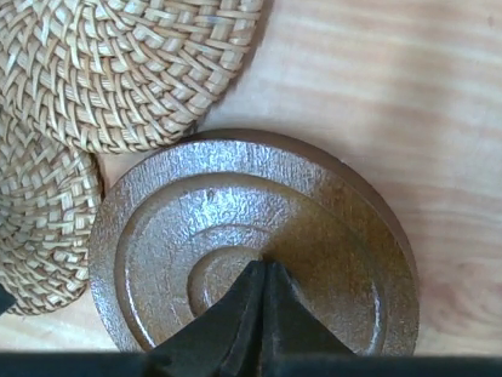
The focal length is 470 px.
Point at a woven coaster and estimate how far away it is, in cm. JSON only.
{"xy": [108, 33], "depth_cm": 13.0}
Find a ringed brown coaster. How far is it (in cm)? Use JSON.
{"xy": [221, 200], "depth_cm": 14.0}
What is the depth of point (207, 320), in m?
0.096
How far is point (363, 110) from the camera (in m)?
0.128
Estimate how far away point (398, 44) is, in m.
0.119
